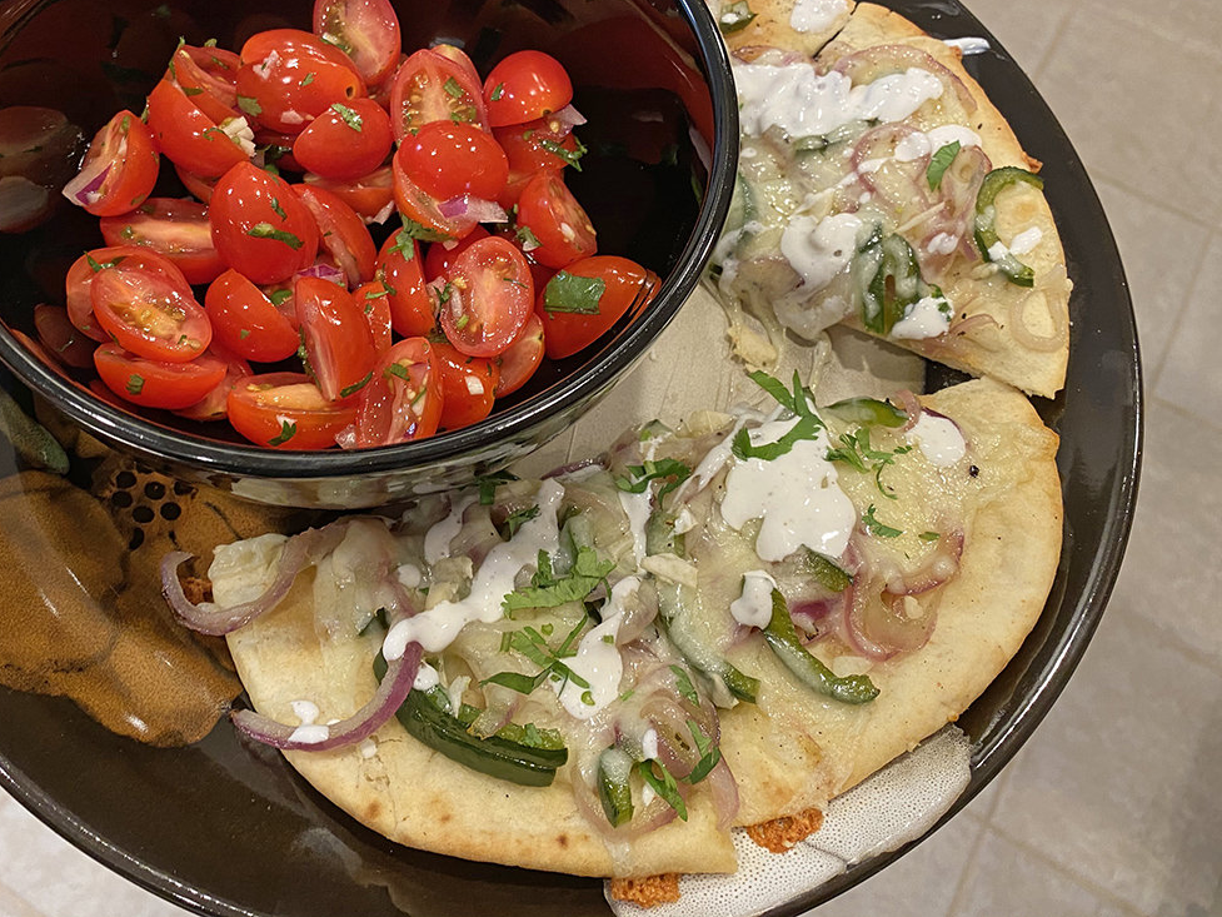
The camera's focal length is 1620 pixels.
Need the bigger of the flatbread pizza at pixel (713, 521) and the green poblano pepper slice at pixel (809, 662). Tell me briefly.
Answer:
The flatbread pizza is larger.
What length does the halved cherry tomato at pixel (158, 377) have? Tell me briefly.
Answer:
It's about 2.4 centimeters long.
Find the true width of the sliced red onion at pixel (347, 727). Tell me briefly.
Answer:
I'd put it at 0.5 centimeters.
